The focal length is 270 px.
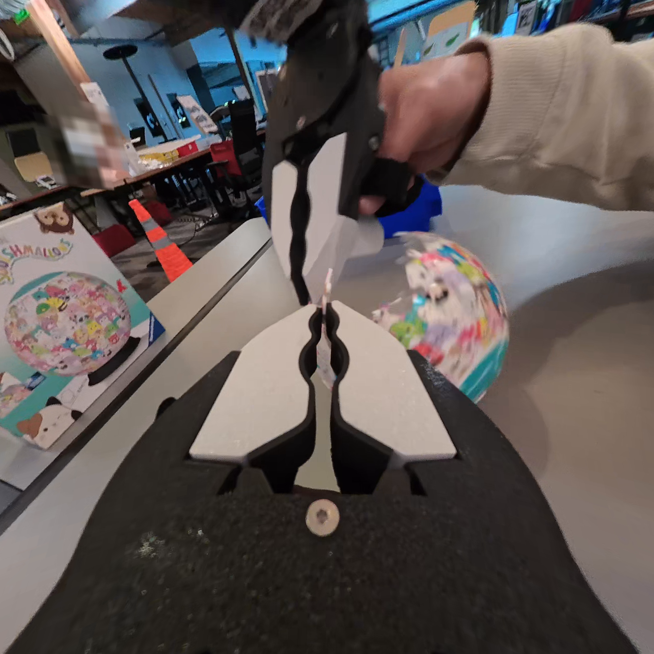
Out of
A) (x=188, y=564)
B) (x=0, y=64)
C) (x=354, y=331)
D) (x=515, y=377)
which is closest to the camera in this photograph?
(x=188, y=564)

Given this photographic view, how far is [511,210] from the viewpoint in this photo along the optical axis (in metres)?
0.43

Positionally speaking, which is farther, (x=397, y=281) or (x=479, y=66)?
(x=397, y=281)

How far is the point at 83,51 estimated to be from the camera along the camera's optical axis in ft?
16.29

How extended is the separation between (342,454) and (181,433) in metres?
0.04

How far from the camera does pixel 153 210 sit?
414.2 centimetres

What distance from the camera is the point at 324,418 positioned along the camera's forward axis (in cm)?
23.7

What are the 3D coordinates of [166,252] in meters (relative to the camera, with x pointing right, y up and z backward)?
(-1.014, 0.467, -1.729)

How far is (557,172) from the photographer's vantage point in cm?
21.3

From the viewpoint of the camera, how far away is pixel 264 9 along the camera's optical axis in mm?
132

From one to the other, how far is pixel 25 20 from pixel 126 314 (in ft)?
23.12

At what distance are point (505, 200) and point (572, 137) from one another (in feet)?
1.02

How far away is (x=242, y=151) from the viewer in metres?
2.60

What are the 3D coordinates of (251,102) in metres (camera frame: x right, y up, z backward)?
(-0.687, 2.050, -2.508)

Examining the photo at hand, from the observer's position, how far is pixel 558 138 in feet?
0.65

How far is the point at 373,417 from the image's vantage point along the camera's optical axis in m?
0.07

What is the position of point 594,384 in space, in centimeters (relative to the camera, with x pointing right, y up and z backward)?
(19.6, -4.2, -20.1)

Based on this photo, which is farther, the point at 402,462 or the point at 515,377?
the point at 515,377

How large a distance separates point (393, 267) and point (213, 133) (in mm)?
4203

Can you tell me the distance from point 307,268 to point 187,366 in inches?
10.10

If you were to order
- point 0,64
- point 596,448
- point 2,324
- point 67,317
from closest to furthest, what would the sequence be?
point 596,448
point 2,324
point 67,317
point 0,64

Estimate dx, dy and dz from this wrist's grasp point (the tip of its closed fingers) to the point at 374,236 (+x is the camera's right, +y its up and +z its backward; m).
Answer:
(0.032, 0.050, -0.039)

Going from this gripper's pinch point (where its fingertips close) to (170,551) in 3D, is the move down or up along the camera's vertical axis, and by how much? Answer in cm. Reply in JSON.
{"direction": "down", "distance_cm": 4.6}

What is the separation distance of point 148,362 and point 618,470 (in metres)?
0.46

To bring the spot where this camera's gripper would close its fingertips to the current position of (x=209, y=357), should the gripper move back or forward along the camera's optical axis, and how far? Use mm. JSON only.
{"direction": "forward", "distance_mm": 200}

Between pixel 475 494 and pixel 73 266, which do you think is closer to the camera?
pixel 475 494

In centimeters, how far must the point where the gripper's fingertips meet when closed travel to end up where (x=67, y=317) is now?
33.6
